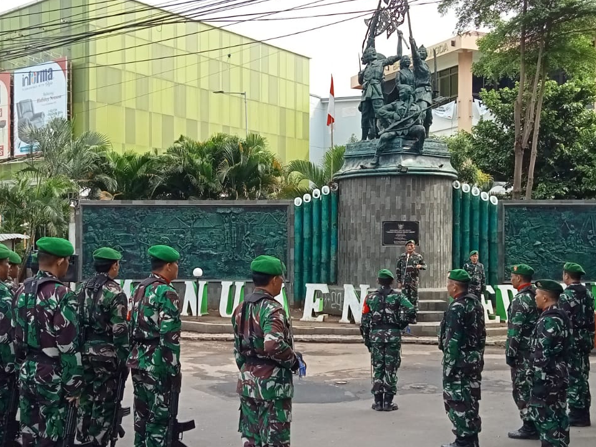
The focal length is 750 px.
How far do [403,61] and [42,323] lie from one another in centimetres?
1239

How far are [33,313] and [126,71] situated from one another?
33487 millimetres

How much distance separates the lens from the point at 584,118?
23.2 meters

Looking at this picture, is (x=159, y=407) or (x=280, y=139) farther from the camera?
(x=280, y=139)

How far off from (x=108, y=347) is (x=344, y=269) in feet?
34.7

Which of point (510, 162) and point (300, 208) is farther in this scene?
point (510, 162)

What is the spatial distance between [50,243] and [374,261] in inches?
421

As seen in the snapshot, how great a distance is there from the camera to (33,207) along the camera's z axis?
20.3 m

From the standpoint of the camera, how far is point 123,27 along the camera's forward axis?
47.4ft

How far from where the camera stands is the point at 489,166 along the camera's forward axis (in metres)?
24.0

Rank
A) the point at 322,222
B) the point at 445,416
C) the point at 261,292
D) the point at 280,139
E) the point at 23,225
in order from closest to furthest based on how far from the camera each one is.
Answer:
the point at 261,292 < the point at 445,416 < the point at 322,222 < the point at 23,225 < the point at 280,139

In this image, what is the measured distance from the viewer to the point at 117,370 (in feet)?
18.2

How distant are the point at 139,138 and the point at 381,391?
31169 mm

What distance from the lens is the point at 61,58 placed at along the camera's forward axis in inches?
1431

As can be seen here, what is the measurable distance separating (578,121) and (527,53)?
296 centimetres

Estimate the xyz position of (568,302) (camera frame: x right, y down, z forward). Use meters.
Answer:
(2.58, 0.75, 7.22)

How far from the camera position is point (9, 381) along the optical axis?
17.4 ft

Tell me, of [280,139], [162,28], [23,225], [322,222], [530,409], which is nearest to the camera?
[530,409]

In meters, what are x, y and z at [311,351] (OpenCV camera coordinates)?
(0.22, 2.22, 12.87)

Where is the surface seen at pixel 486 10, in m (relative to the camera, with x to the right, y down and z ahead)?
(5.13, -5.83, 20.79)

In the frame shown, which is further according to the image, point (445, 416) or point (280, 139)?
point (280, 139)

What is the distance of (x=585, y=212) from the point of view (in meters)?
15.9

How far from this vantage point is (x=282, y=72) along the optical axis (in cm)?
4620
